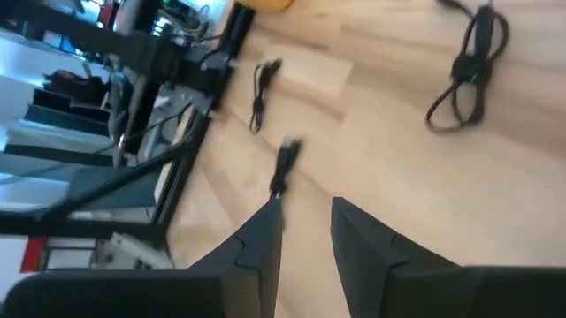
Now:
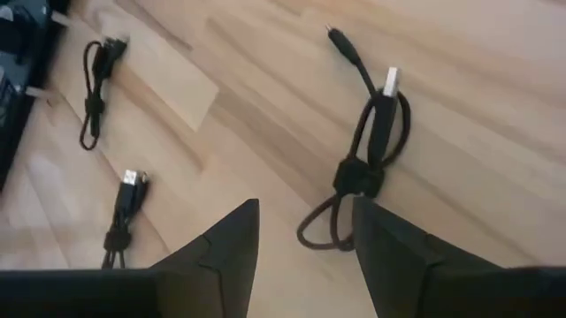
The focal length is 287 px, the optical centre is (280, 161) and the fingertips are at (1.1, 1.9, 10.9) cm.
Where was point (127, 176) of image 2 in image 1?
[285, 140]
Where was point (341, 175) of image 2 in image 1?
[456, 67]
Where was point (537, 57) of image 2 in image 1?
out of view
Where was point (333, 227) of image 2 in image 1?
[455, 108]
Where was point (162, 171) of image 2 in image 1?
[311, 132]
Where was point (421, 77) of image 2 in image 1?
out of view
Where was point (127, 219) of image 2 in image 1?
[283, 174]
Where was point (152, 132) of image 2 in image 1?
[302, 109]
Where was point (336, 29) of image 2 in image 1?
out of view
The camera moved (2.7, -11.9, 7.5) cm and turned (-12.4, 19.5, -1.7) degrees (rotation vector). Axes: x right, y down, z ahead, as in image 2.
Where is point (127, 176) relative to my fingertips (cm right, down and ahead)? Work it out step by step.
In image 1: (285, 140)
Lens distortion: small
With the camera's turn undone = (285, 140) rotated by (12.4, -19.5, 1.7) degrees = (183, 70)
Shift in y = 70 - 176 = -106 px
Pixels from centre = 70 - 161 = -91 px
Depth = (focal length * move down - pixels from centre * move ahead) / shift = (287 * (-11.9) - (-91) * 7.5) / (-106) = (-3415.3 - (-682.5)) / (-106) = -2732.8 / (-106) = 25.8 cm
Right of the camera = (x - centre x) * depth / focal length = (127 - 280) * 25.8 / 287 = -13.8 cm
Down from the camera = (y - centre y) * depth / focal length = (176 - 161) * 25.8 / 287 = 1.3 cm
From the fingertips = (right, down, depth) - fingertips = (-13.8, 1.3, 25.8) - (1.1, 1.9, 10.9) = (-14.9, -0.6, 14.9) cm
If I closed now, would that point be between the fingertips? no
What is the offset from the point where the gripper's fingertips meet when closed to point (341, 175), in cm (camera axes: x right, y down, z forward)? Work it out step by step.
In image 1: (456, 67)
Lens distortion: small
With the camera's turn undone = (456, 67) rotated by (12.4, -19.5, 1.7) degrees = (354, 14)
Shift in y = 14 - 175 = -161 px
Pixels from centre = 14 - 161 = -147 px
Depth = (focal length * move down - pixels from centre * move ahead) / shift = (287 * (-11.9) - (-147) * 7.5) / (-161) = (-3415.3 - (-1102.5)) / (-161) = -2312.8 / (-161) = 14.4 cm
Right of the camera = (x - centre x) * depth / focal length = (341 - 280) * 14.4 / 287 = 3.1 cm
Down from the camera = (y - centre y) * depth / focal length = (175 - 161) * 14.4 / 287 = 0.7 cm
From the fingertips = (right, down, depth) - fingertips = (3.1, 0.7, 14.4) - (1.1, 1.9, 10.9) = (2.0, -1.2, 3.5) cm
If I closed now, would that point be between the fingertips? no
